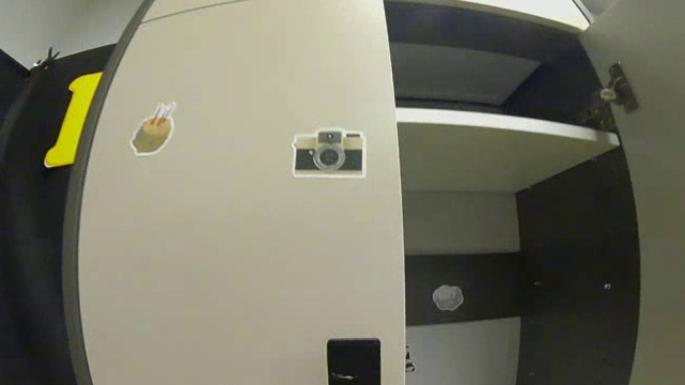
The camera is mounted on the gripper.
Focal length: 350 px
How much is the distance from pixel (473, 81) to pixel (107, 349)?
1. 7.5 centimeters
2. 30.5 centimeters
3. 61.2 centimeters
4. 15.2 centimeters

3

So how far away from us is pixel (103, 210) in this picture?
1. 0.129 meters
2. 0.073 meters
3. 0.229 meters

3

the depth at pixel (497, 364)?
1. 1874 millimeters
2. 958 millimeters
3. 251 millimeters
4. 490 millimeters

4

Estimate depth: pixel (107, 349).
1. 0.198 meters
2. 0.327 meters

1

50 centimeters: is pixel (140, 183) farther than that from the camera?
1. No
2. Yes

1

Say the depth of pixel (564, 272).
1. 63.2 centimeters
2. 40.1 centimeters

2

